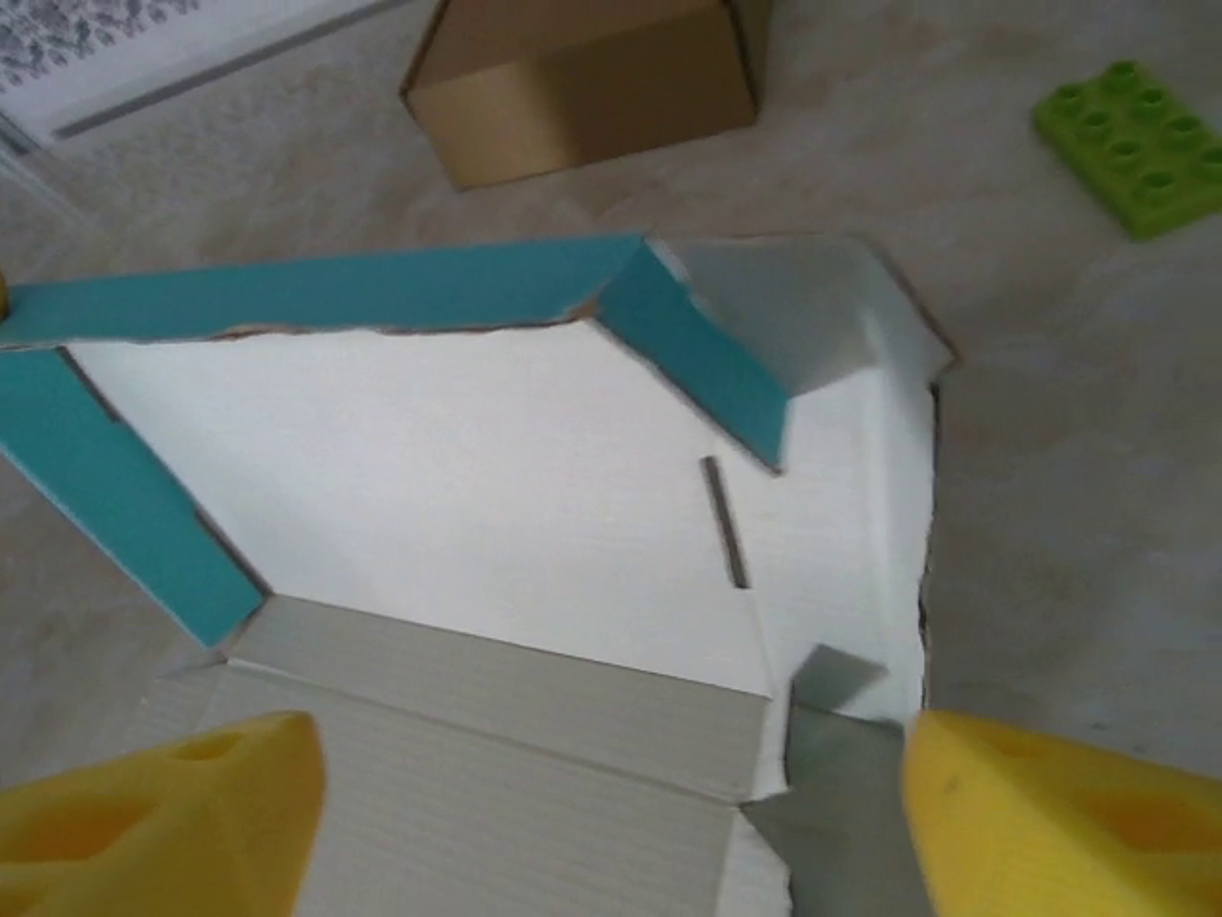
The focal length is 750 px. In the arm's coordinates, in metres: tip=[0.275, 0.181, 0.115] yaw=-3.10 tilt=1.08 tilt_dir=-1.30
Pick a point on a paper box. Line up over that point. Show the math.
Paper box: at (548, 501)
Where the gripper would land: (787, 845)
Gap right in the picture ≈ -0.033 m
Gap up in the picture ≈ 0.065 m
Picture right, in the arm's axes = (cos(yaw), sin(yaw)) = (cos(-3.10), sin(-3.10)) = (-0.999, -0.042)
Picture up, in the arm's axes = (-sin(yaw), cos(yaw)) = (0.042, -0.999)
Move = gap right × picture right + gap up × picture up = -0.033 × (-0.999, -0.042) + 0.065 × (0.042, -0.999) = (0.036, -0.064) m
New position = tip + move = (0.275, 0.181) + (0.036, -0.064) = (0.311, 0.117) m
Distance to move = √(0.036² + (-0.064)²) = 0.073 m
Already lined up (within 0.02 m)? 0.073 ≥ 0.02, so no
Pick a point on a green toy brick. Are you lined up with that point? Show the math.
Green toy brick: at (1127, 134)
Where the gripper would land: (787, 845)
Gap right in the picture ≈ 0.131 m
Gap up in the picture ≈ 0.187 m
Picture right, in the arm's axes = (cos(yaw), sin(yaw)) = (cos(-3.10), sin(-3.10)) = (-0.999, -0.042)
Picture up, in the arm's axes = (-sin(yaw), cos(yaw)) = (0.042, -0.999)
Move = gap right × picture right + gap up × picture up = 0.131 × (-0.999, -0.042) + 0.187 × (0.042, -0.999) = (-0.123, -0.192) m
New position = tip + move = (0.275, 0.181) + (-0.123, -0.192) = (0.152, -0.011) m
Distance to move = √((-0.123)² + (-0.192)²) = 0.228 m
Lined up (within 0.02 m)? 0.228 ≥ 0.02, so no
